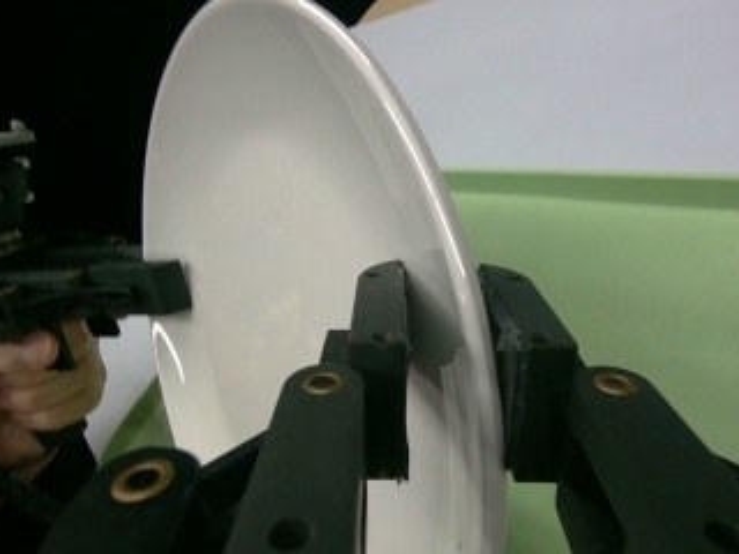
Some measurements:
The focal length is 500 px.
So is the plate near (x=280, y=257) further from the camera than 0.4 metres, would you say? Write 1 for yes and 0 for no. 0
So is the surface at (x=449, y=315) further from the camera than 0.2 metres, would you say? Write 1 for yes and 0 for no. 0
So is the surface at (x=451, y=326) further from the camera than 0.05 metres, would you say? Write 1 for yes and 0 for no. 1
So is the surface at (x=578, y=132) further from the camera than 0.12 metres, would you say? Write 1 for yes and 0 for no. 1
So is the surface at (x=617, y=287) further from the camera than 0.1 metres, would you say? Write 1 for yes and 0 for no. 1
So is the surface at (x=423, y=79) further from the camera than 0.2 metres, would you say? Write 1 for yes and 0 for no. 1
